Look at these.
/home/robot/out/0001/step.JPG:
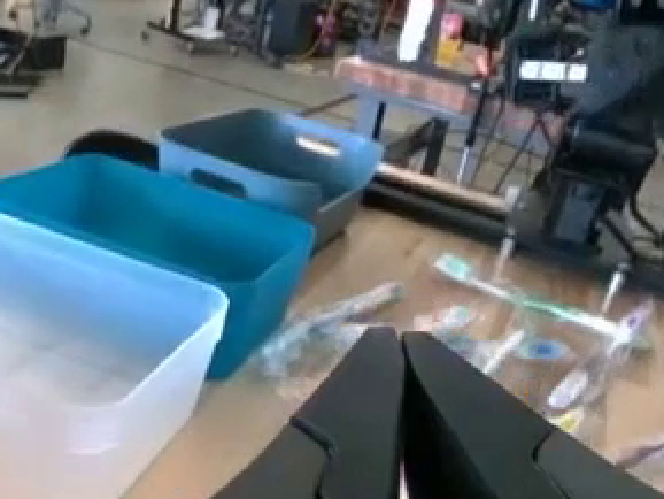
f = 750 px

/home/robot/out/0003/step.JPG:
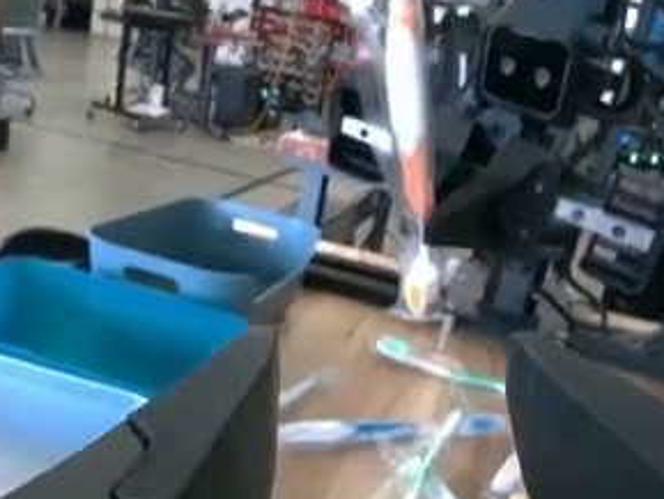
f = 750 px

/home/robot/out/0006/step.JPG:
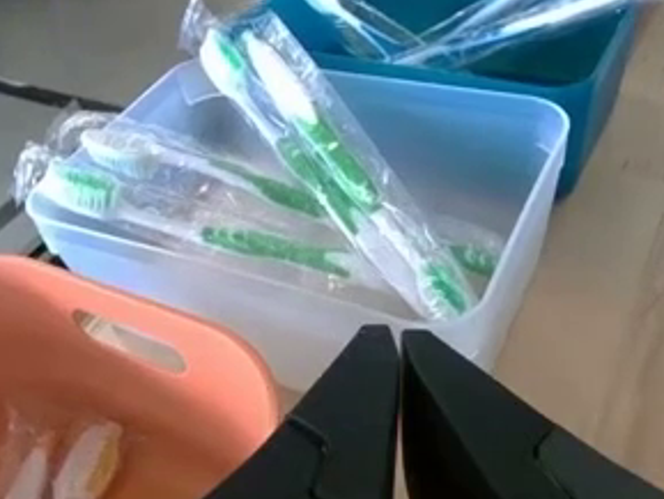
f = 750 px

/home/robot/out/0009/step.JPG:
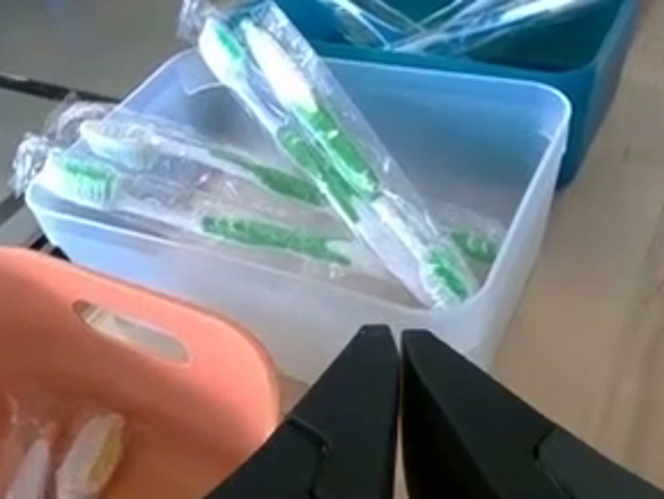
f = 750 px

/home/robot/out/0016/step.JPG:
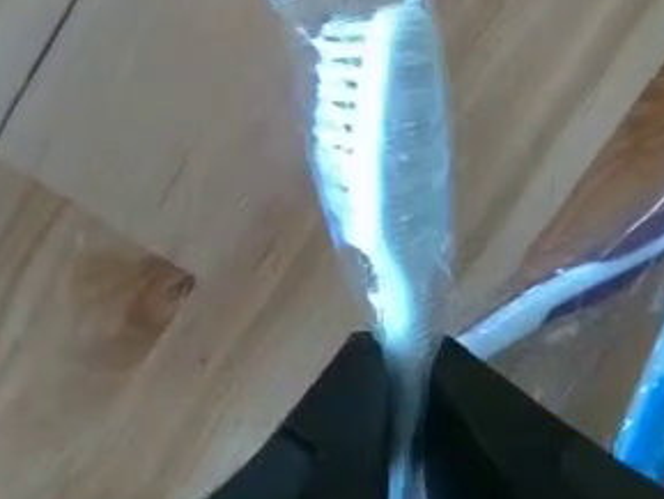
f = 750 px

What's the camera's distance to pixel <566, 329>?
About 5.1 in
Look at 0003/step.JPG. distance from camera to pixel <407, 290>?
About 13.4 in
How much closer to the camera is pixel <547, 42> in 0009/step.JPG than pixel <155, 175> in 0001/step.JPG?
6.1 in
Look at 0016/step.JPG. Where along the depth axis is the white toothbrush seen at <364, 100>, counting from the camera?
About 3.6 in
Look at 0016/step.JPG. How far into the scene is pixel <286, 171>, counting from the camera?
About 4.5 in
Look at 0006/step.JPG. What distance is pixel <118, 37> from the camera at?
About 108.9 in
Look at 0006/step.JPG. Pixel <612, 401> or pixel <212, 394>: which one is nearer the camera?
Pixel <212, 394>
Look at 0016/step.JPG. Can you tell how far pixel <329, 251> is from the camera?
About 4.7 in
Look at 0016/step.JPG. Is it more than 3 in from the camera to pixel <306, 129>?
Yes
